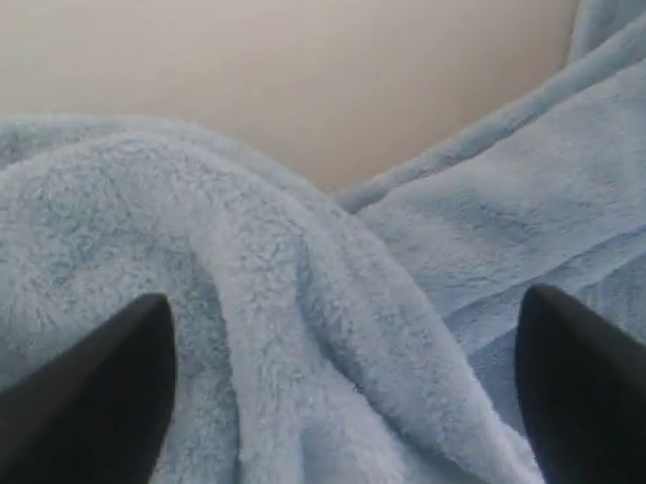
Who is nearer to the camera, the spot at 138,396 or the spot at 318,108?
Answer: The spot at 138,396
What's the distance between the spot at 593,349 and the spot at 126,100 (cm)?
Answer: 19.8 centimeters
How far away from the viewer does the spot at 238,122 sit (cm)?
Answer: 25.1 centimeters
